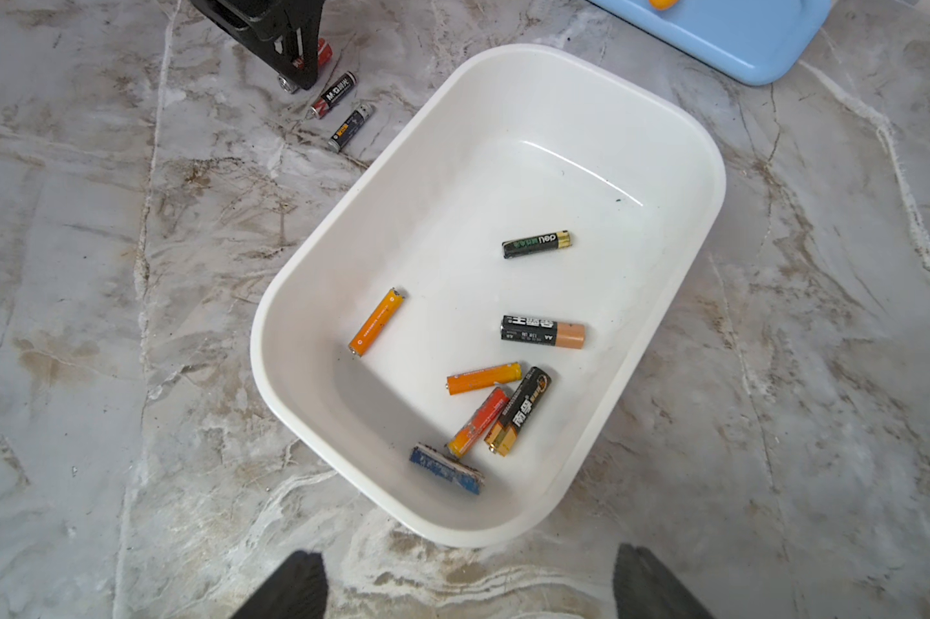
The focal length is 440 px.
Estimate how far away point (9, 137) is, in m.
0.34
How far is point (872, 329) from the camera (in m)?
0.26
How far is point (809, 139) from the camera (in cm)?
31.1
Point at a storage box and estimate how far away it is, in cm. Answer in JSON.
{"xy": [532, 139], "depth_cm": 31.0}
